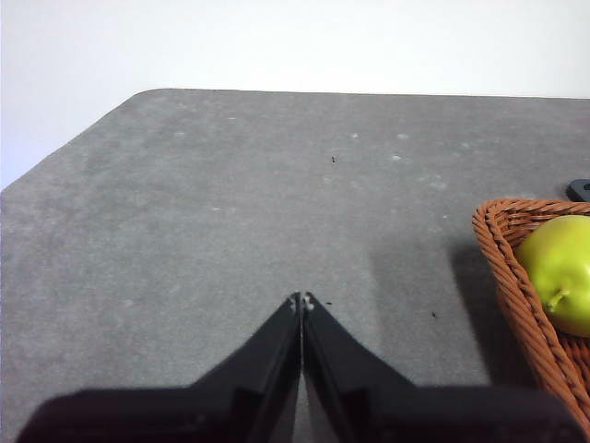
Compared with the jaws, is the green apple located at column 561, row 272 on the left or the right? right
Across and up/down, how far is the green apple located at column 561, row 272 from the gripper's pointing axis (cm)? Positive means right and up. (14.1, -3.4)
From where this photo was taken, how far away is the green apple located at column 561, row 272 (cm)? 22.8
